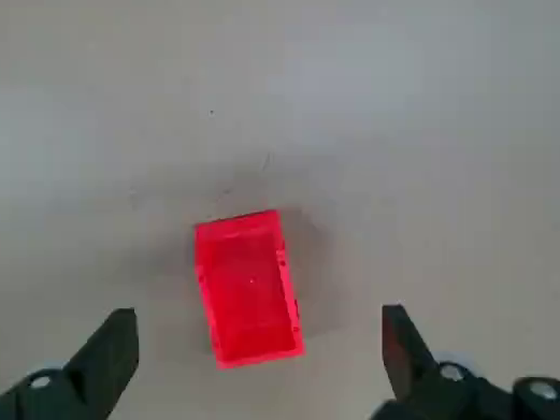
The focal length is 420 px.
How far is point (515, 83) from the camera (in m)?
0.547
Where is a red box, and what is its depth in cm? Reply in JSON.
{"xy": [240, 256], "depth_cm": 58.1}
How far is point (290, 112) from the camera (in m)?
0.557
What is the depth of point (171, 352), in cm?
60.5
